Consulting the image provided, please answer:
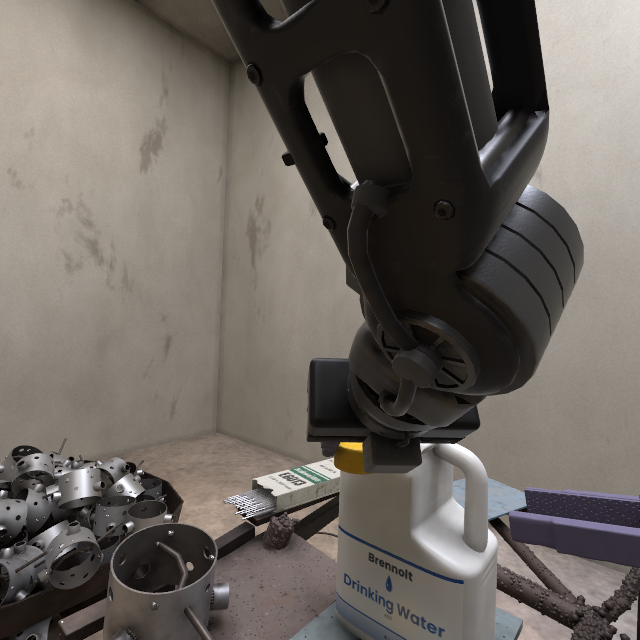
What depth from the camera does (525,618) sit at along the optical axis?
122.2 cm

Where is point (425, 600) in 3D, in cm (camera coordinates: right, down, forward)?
(10.6, 28.2, 38.9)

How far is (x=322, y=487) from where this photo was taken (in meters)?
0.729

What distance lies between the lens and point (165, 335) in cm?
277.9

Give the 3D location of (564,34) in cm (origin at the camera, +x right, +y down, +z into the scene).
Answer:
(104.3, -121.8, 165.0)

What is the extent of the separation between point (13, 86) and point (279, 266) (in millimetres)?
1744

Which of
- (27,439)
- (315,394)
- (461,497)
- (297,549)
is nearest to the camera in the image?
(315,394)

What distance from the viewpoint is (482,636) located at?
0.394 meters

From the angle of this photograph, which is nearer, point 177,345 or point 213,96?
point 177,345

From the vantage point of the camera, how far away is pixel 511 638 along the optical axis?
17.75 inches

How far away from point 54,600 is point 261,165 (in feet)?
8.730

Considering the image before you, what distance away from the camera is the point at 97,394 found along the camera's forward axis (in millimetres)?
2438

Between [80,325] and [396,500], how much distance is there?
2484 mm

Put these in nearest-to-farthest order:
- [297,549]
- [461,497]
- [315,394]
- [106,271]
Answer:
[315,394], [297,549], [461,497], [106,271]

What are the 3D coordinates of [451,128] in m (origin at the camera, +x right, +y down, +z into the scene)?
(0.029, -0.043, 0.086)

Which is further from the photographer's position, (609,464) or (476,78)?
(609,464)

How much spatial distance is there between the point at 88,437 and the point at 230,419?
962 millimetres

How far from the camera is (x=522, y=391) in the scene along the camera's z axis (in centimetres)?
171.2

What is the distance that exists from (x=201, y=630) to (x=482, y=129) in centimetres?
48.2

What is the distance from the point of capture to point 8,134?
2.070 metres

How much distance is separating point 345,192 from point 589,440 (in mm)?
1865

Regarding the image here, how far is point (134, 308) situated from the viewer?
2.605 meters

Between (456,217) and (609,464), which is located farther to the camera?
(609,464)
